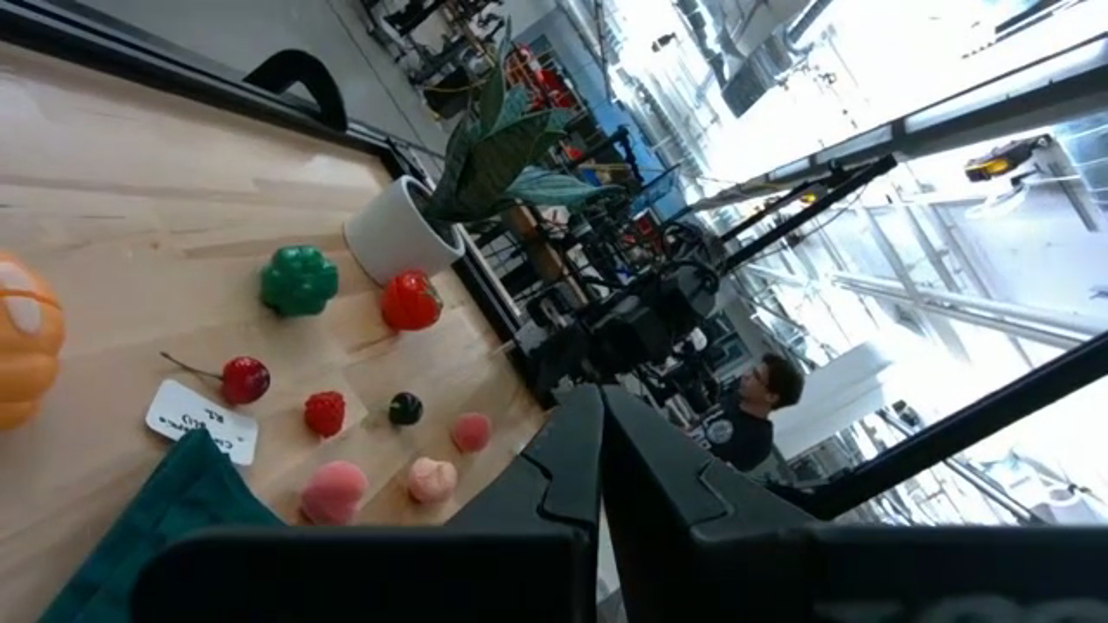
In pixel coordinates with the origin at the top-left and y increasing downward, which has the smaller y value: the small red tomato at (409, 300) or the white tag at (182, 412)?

the small red tomato

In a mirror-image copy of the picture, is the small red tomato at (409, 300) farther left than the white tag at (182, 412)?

yes

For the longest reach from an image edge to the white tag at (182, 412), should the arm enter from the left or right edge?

right

